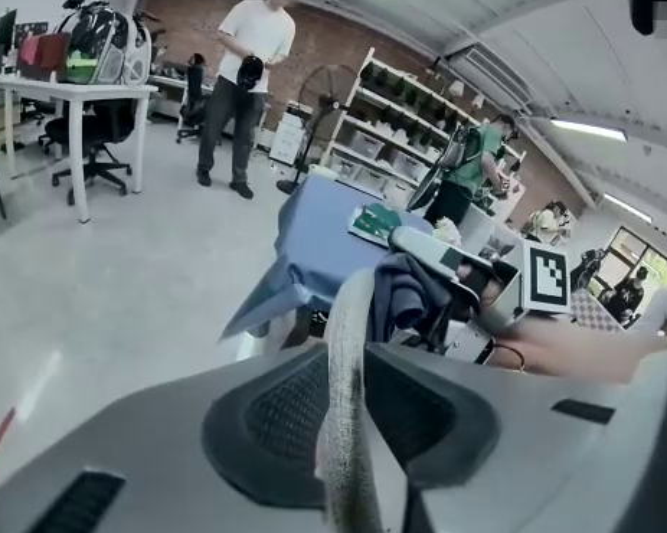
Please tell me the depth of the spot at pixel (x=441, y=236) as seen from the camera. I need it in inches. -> Depth: 23.8 inches.
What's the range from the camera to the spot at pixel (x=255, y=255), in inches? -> I'd estimate 54.6 inches.
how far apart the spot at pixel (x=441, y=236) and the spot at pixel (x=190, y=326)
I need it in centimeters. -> Just about 104.9 centimeters.
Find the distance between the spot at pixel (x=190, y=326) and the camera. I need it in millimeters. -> Around 875 millimeters.
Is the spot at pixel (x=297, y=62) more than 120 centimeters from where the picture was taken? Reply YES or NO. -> YES
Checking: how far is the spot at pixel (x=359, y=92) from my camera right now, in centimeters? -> About 248.3 centimeters.
